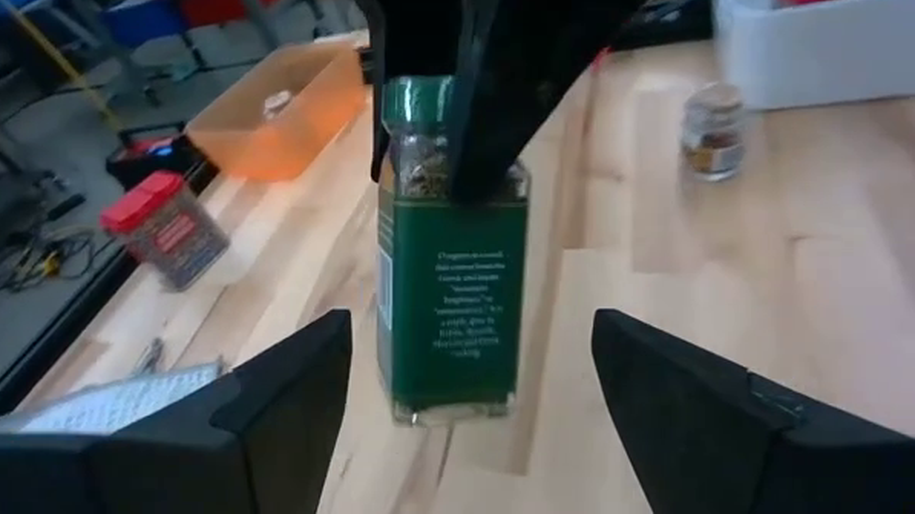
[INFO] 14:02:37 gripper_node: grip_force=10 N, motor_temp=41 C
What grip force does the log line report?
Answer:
10 N
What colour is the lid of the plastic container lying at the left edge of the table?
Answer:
The lid is red.
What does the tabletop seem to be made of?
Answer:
Light-coloured wood
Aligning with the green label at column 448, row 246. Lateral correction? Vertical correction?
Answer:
Just 0.005 m to the left and 0.003 m up.
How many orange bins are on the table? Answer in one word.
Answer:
One
